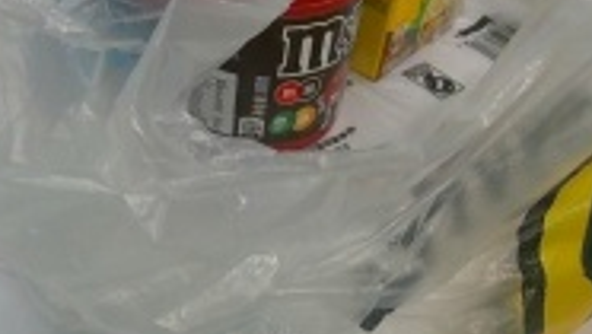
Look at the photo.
| camera depth of the spot at pixel (278, 116) | 23.1 centimeters. |
| the spot at pixel (475, 151) distance to camera | 16.8 centimeters. |
| range to the spot at pixel (402, 326) | 16.7 centimeters. |
| depth at the spot at pixel (338, 265) | 15.6 centimeters. |
| the spot at pixel (354, 52) depth beyond the spot at pixel (377, 322) | 11.4 centimeters. |
| the spot at pixel (326, 256) depth | 15.5 centimeters. |
